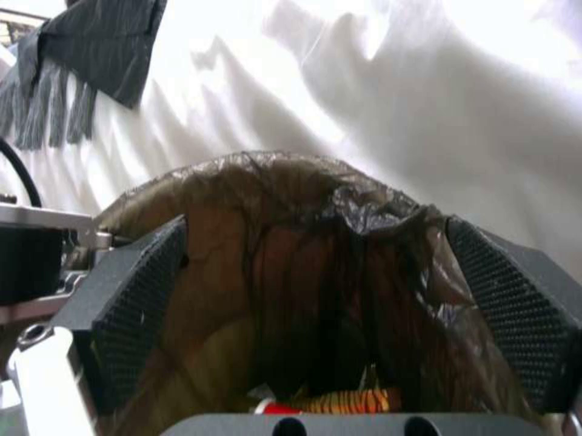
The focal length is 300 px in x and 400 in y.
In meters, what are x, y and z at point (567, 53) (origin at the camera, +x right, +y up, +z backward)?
(0.140, 0.062, -0.150)

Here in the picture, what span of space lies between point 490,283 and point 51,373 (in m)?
0.121

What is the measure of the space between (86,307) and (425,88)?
18.6 cm

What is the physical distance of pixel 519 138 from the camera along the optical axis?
16.0 centimetres

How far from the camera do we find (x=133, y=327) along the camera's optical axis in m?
0.083

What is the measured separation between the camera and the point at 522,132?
6.26 inches

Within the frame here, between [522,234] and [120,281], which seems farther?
[522,234]

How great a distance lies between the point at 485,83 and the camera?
0.540 ft

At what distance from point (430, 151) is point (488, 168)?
0.032 m

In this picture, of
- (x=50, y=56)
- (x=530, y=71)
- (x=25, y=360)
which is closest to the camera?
(x=25, y=360)

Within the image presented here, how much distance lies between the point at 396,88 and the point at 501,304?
0.127 meters

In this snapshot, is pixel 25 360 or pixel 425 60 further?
pixel 425 60

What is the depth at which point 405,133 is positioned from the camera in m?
0.189

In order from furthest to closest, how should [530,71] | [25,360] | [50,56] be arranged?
1. [50,56]
2. [530,71]
3. [25,360]

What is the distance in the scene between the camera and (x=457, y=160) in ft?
0.579

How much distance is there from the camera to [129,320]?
0.265 ft

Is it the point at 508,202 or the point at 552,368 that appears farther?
the point at 508,202

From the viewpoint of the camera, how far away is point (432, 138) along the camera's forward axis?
181 millimetres

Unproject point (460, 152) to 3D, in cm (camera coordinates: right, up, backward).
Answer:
(10.0, 2.9, -17.5)

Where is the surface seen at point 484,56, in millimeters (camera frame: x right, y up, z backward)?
(108, 67, -164)

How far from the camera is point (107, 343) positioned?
0.072 meters

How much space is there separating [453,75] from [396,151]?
0.146 feet

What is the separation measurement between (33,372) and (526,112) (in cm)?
21.3
